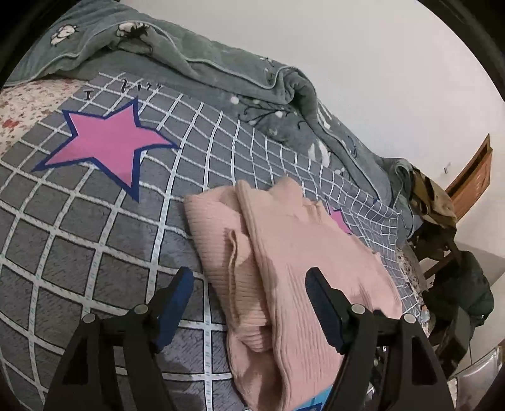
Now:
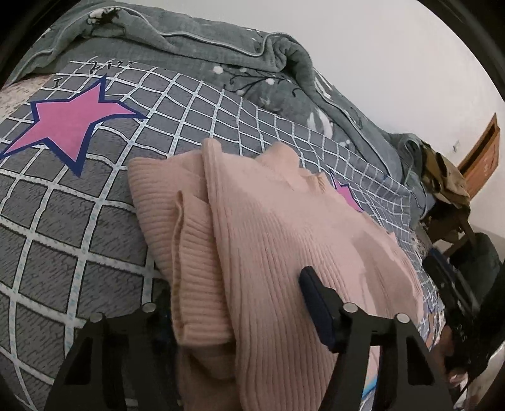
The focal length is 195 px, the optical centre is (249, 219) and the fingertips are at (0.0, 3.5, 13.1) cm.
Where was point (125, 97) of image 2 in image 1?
[160, 126]
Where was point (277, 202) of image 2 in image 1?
[290, 232]
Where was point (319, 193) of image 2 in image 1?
[317, 221]
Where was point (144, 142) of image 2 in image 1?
[183, 173]
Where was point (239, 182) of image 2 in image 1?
[265, 220]
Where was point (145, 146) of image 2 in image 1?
[185, 177]
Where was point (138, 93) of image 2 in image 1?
[170, 122]
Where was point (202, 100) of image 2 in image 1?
[222, 131]
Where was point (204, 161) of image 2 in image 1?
[240, 199]
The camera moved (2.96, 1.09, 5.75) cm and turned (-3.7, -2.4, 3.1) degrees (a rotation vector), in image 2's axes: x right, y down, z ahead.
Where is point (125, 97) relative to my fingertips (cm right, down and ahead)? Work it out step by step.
Same point in image 1: (160, 126)
Lens distortion: too large to triangulate
Depth by eye ~ 16.9 cm
Right of the camera ~ -15.3 cm
Down from the camera ~ -15.1 cm
From the fingertips = (right, down, depth) - fingertips = (-15.3, -15.1, 16.9) - (0.0, 3.5, 13.1) = (-15.3, -18.6, 3.8) cm
Would the fingertips close on that exact spot? no
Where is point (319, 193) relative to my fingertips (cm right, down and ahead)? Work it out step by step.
Same point in image 1: (317, 221)
Lens distortion: too large to triangulate
Depth by eye ~ 25.6 cm
Right of the camera ~ 9.7 cm
Down from the camera ~ -3.6 cm
From the fingertips = (right, down, depth) - fingertips = (9.7, -3.6, 25.6) - (0.0, 3.5, 13.1) = (9.7, -7.1, 12.5) cm
Would the fingertips close on that exact spot? no
